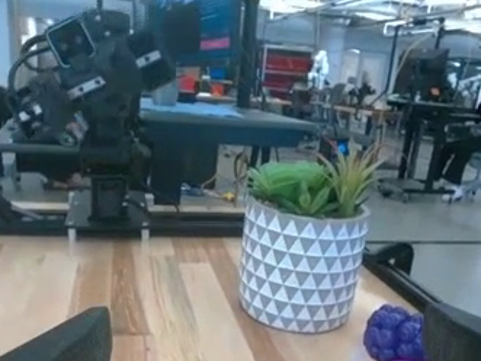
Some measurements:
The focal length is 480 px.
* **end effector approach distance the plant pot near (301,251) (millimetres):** 330
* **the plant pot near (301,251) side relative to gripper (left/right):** right
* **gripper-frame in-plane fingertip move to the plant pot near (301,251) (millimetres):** 63 to the right, 113 down
